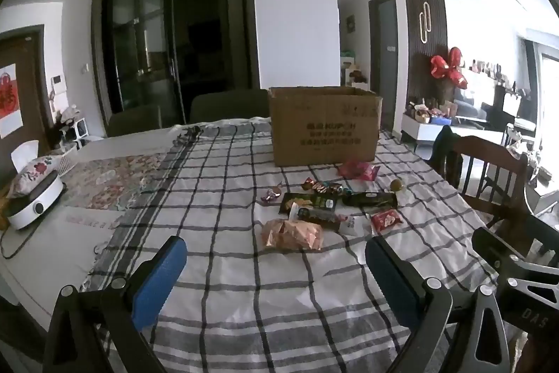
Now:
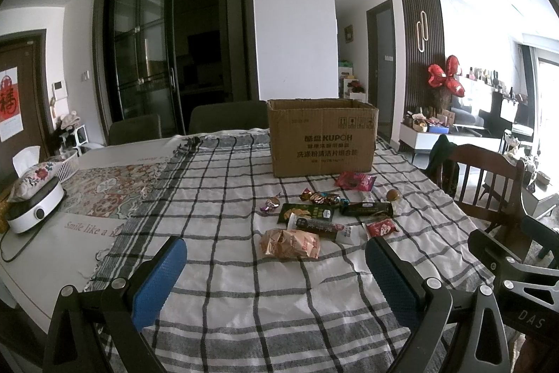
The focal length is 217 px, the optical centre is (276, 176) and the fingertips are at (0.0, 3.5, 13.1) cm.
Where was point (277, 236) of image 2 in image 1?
[278, 227]
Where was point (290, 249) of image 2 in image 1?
[292, 240]
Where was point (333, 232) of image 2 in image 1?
[336, 222]
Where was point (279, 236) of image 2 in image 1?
[280, 226]
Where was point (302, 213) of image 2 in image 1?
[304, 203]
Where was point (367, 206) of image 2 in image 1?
[371, 197]
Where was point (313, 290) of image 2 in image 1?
[316, 283]
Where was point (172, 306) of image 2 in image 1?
[171, 300]
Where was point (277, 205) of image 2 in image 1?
[278, 194]
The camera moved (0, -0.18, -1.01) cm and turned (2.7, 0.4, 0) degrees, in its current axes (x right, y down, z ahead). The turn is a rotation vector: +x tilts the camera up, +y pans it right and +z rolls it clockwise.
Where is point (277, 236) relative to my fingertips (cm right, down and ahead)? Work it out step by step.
Match in image 1: (278, 227)
Lens distortion: small
Without the rotation = (278, 227) rotated by (-2.7, -0.4, 0) degrees = (277, 238)
Disparity in y = 238 − 236 = 2 px, too small to triangulate
Estimated depth ≈ 26.3 cm
Right of the camera ≈ 0.1 cm
Down from the camera ≈ 7.5 cm
From the fingertips = (right, down, depth) − fingertips = (0.1, 7.5, 26.3) − (0.0, 3.5, 13.1) = (0.1, 4.0, 13.2) cm
Is that point where the fingertips would close? no
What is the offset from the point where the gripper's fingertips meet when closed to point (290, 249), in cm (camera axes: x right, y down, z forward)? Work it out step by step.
Match in image 1: (292, 240)
Lens distortion: small
Without the rotation = (292, 240) rotated by (-2.7, -0.4, 0) degrees = (291, 251)
Disparity in y = 251 − 249 = 2 px, too small to triangulate
Estimated depth ≈ 25.5 cm
Right of the camera ≈ 1.8 cm
Down from the camera ≈ 8.9 cm
From the fingertips = (right, down, depth) − fingertips = (1.8, 8.9, 25.5) − (0.0, 3.5, 13.1) = (1.8, 5.4, 12.4) cm
Is that point where the fingertips would close? no
